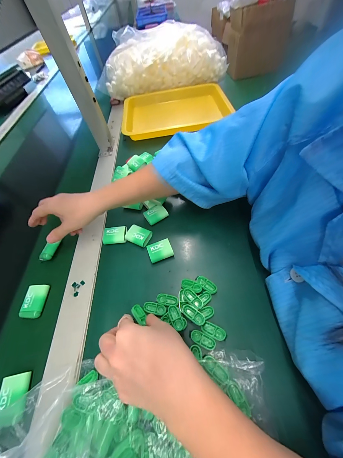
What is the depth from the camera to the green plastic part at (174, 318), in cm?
25.3
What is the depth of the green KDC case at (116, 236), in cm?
34.9
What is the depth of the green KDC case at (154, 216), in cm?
36.7
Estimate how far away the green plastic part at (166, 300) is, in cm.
27.4
